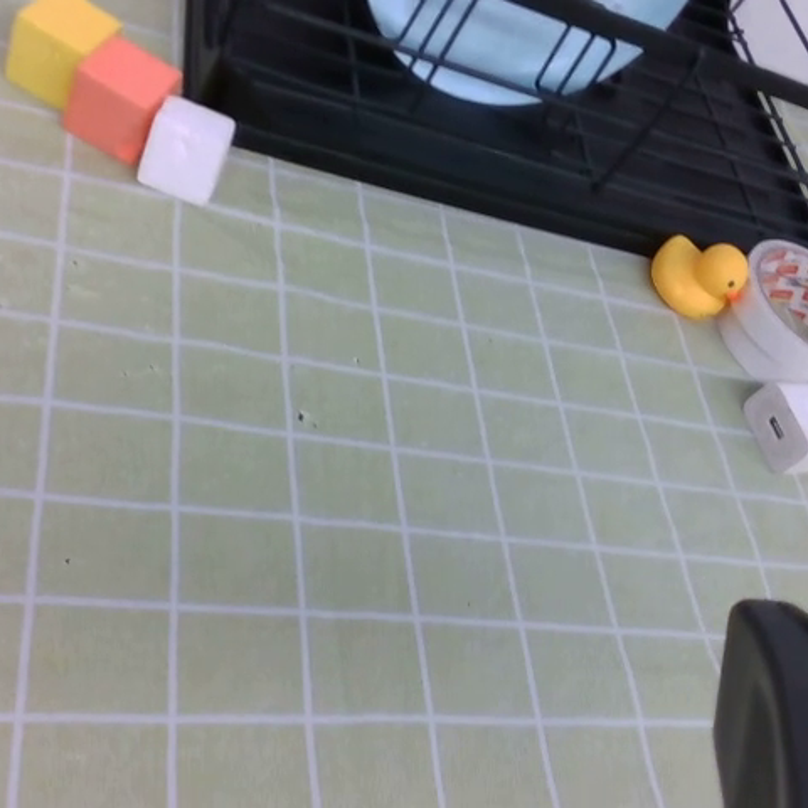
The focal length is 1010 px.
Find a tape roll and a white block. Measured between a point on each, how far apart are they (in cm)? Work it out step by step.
Tape roll: at (797, 327), depth ≈ 60.9 cm
White block: at (187, 143), depth ≈ 46.2 cm
Gap in the image plane ≈ 33.8 cm
Depth gap = 60.9 - 46.2 = 14.7 cm
Total distance = sqrt(gap in the image plane^2 + depth gap^2) = sqrt(33.8^2 + 14.7^2) = 36.9 cm
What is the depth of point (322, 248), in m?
0.500
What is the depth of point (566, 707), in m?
0.406
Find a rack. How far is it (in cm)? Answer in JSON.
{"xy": [670, 147], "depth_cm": 68.3}
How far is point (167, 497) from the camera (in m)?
0.386
